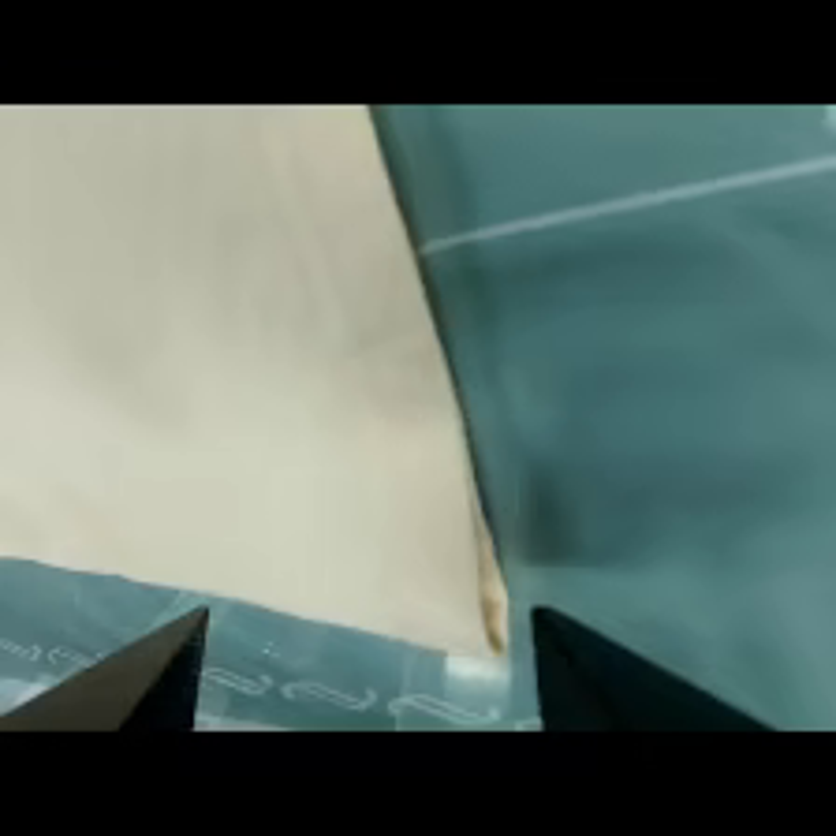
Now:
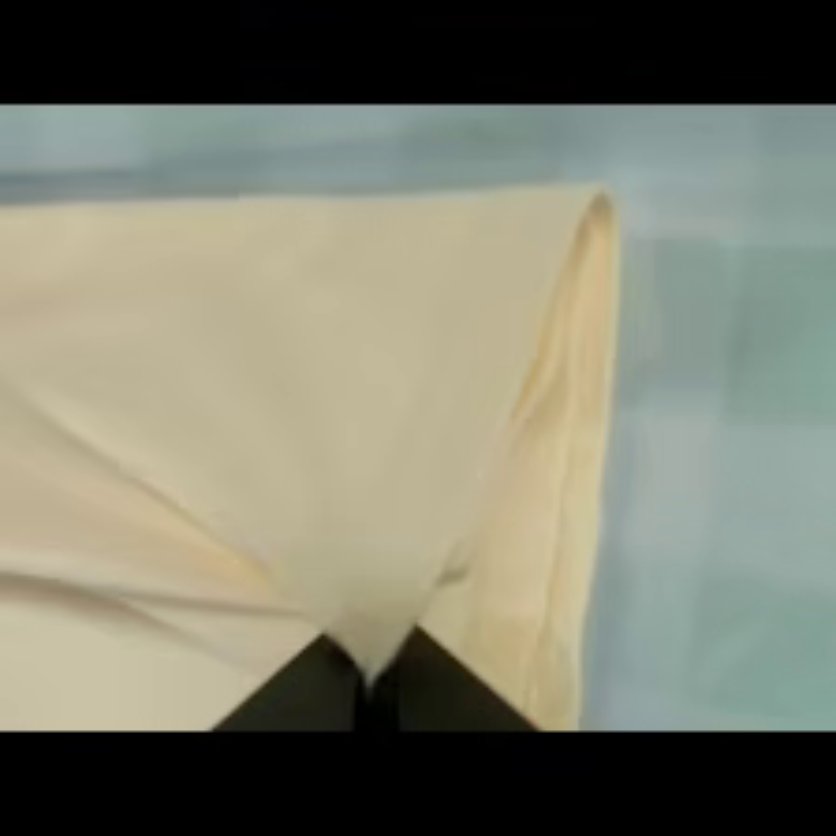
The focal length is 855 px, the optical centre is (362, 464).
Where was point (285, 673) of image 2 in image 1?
on the gripper
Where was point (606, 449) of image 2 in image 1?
out of view
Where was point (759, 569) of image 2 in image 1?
out of view
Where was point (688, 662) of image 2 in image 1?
out of view
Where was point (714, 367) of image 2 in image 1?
out of view
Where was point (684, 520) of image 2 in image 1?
out of view
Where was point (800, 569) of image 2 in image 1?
out of view
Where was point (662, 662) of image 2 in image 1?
out of view
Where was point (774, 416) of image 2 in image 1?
out of view
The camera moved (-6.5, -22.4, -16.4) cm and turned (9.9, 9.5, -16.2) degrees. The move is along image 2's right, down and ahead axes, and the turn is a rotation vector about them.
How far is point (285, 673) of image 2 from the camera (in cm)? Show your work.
In image 1: it moves with the camera, so can't triangulate
Estimated depth: about 15.3 cm
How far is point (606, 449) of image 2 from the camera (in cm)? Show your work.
In image 1: out of view, so can't triangulate
Estimated depth: about 22.7 cm
